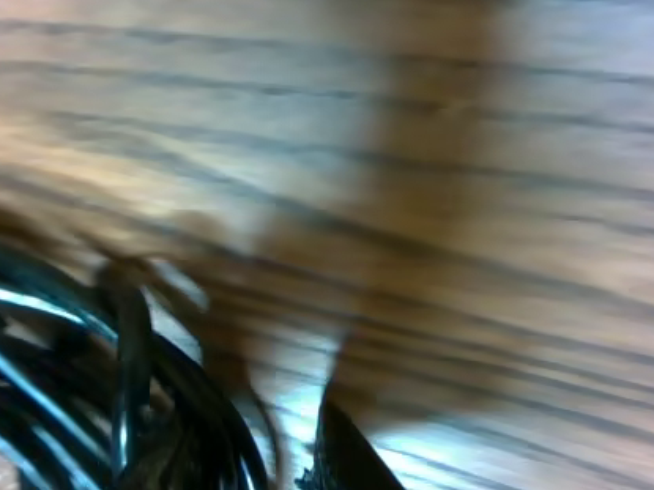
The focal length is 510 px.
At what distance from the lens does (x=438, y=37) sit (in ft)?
0.226

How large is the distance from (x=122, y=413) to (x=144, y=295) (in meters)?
0.021

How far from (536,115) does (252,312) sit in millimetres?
54

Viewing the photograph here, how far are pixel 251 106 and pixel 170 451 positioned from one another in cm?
5.1

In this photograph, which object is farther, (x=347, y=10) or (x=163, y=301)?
(x=163, y=301)

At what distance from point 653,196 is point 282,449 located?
0.251ft

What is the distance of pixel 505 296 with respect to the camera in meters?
0.082

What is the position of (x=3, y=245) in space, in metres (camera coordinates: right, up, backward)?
(-0.060, 0.000, -0.088)

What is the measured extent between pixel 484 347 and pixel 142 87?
0.069 metres

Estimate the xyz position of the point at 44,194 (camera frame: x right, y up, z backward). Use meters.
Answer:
(-0.051, 0.009, -0.087)

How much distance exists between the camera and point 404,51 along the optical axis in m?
0.070

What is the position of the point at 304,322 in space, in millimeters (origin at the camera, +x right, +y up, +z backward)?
(-4, -13, -89)

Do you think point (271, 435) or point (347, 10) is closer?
point (347, 10)

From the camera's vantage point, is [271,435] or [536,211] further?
[271,435]

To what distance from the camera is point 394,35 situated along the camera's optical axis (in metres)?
0.069

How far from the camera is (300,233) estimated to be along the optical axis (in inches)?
3.27

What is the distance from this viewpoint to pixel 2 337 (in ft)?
0.303

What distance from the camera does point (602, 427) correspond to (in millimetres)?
89

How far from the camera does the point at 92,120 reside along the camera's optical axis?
0.080 metres

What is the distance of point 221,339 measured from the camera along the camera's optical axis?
9.4 cm

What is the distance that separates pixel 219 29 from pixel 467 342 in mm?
62
